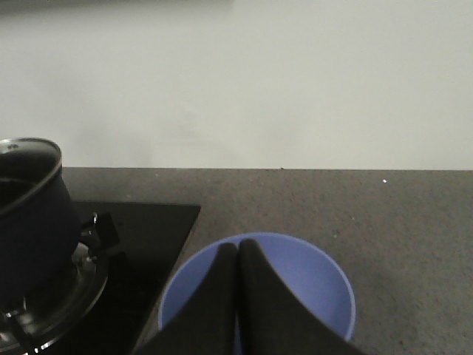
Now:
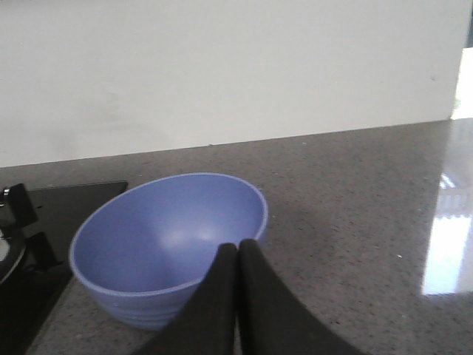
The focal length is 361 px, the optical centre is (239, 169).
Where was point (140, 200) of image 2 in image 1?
hidden
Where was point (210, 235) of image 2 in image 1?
hidden
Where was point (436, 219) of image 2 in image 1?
out of view
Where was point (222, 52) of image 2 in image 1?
[307, 80]
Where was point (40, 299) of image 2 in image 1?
[123, 335]
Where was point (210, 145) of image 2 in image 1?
[281, 168]
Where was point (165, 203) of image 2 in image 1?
hidden
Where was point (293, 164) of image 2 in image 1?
[371, 208]
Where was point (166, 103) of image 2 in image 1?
[243, 125]
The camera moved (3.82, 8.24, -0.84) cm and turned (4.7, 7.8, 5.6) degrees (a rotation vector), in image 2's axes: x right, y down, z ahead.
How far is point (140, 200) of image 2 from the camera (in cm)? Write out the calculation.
In image 1: hidden, so can't triangulate
Depth by eye ≈ 33.7 cm
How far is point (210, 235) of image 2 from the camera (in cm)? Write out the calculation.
In image 1: hidden, so can't triangulate
Depth by eye ≈ 34.9 cm
